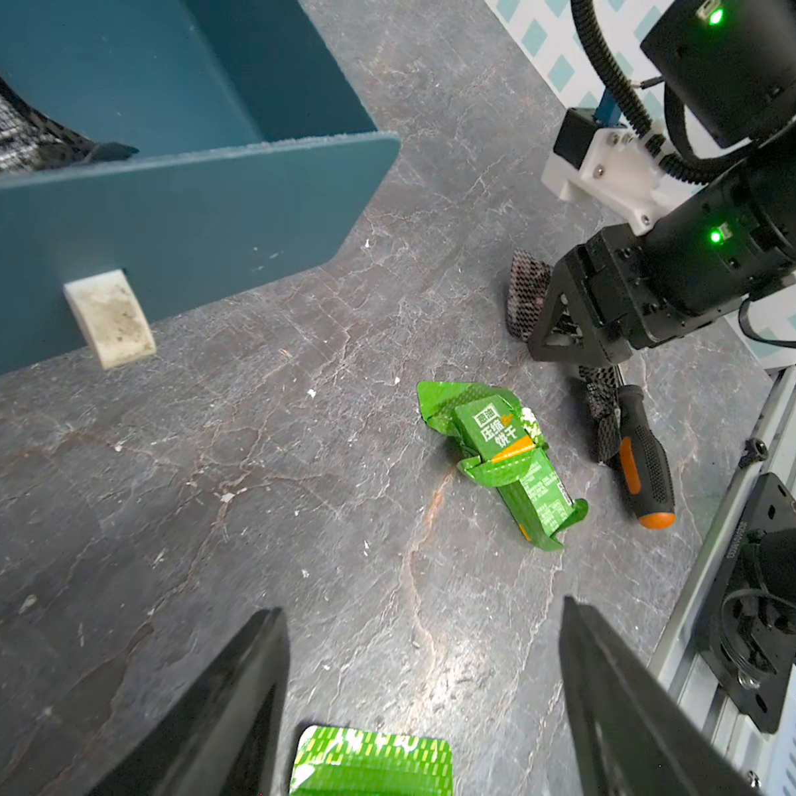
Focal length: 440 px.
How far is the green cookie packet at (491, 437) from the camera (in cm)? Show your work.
Actual size ≈ 11.2 cm
Edges: (439, 382), (574, 523)
Apparent size = √((574 - 439)² + (523 - 382)²) = 195 px
Distance = focal length × actual size / apparent size = 440 × 11.2 / 195 = 25.3 cm
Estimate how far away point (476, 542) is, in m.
0.246
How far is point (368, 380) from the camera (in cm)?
25.6
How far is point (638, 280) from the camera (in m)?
0.250
